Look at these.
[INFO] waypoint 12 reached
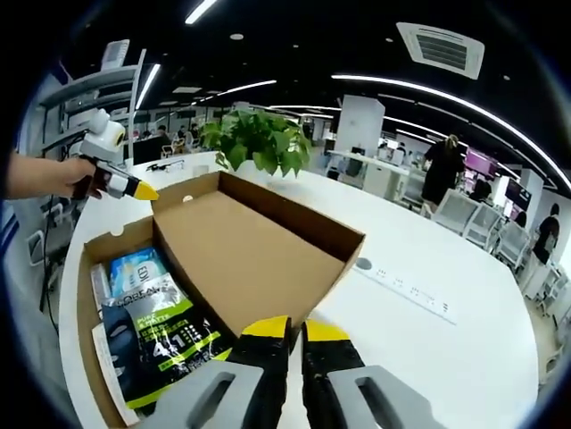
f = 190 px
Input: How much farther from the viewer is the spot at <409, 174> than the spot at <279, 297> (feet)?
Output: 7.3 feet
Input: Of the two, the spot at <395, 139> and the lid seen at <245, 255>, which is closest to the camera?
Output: the lid seen at <245, 255>
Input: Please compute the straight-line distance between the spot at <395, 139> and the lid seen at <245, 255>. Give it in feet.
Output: 22.7 feet
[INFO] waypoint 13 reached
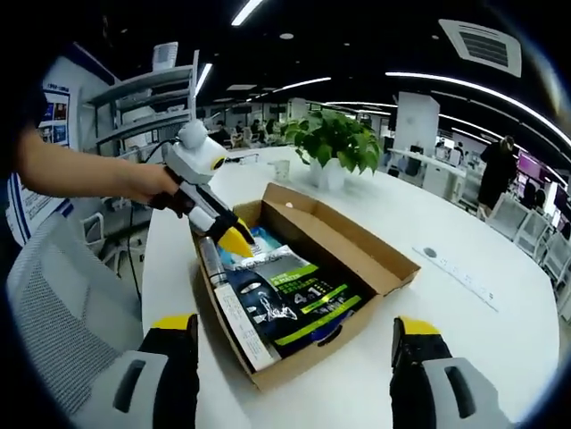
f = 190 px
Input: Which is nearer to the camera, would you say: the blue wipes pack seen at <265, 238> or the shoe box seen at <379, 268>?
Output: the shoe box
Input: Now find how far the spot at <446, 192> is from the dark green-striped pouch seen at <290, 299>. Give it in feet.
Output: 10.6 feet
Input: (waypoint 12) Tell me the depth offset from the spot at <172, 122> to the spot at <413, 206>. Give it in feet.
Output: -6.6 feet
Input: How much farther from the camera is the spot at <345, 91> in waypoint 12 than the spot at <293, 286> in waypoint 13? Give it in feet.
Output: 13.3 feet
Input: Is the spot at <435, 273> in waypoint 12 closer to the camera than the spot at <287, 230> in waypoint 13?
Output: no
